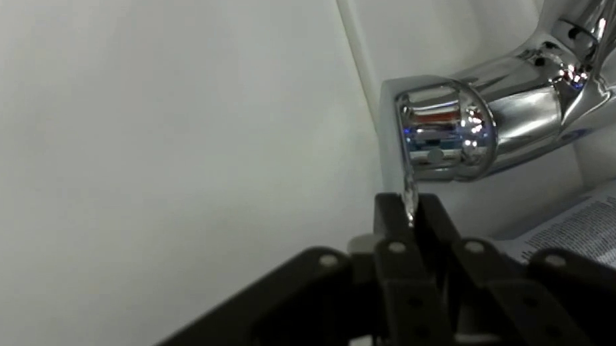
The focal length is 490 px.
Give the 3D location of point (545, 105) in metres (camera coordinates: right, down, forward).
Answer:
(0.117, -0.033, 0.241)

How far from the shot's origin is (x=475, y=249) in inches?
4.98

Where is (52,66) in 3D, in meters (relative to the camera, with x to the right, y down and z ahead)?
(-0.119, -0.050, 0.230)

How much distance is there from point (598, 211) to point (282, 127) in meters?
0.19

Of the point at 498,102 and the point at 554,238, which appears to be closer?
the point at 498,102

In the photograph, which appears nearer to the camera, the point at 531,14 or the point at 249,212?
the point at 249,212

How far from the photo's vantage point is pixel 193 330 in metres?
0.10

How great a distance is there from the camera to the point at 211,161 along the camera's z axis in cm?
25.8

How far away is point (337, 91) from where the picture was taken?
0.29 m

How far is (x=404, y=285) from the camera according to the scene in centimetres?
10.3

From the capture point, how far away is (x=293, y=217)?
275 millimetres

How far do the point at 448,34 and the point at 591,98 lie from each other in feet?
0.33

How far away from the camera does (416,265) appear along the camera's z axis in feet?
0.39

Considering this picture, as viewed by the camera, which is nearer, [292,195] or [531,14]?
[292,195]

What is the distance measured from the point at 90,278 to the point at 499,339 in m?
0.20

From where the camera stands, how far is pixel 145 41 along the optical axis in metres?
0.25

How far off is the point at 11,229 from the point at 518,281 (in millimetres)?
212

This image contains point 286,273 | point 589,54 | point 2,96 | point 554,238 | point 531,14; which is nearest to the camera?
point 286,273

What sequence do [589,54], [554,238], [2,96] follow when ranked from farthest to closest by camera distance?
[554,238]
[589,54]
[2,96]

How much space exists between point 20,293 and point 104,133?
0.265ft

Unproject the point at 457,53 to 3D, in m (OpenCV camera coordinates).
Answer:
(0.098, -0.078, 0.320)

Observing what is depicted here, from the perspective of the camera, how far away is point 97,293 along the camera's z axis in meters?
0.23

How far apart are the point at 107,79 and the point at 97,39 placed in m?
0.02
